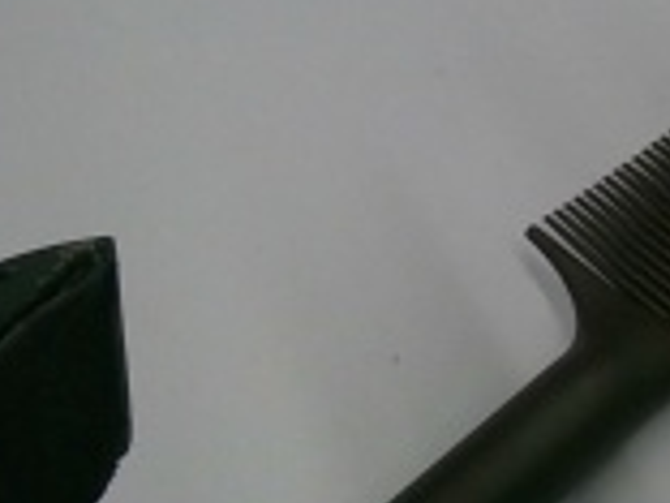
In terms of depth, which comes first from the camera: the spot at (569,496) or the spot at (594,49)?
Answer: the spot at (569,496)
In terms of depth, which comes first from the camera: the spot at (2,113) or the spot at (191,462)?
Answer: the spot at (191,462)
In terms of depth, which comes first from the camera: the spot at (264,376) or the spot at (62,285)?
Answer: the spot at (62,285)
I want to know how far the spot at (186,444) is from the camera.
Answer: 19cm
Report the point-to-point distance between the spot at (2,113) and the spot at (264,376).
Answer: 11cm
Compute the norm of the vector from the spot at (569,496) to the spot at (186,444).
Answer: 7cm
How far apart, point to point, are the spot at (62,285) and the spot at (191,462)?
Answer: 11cm
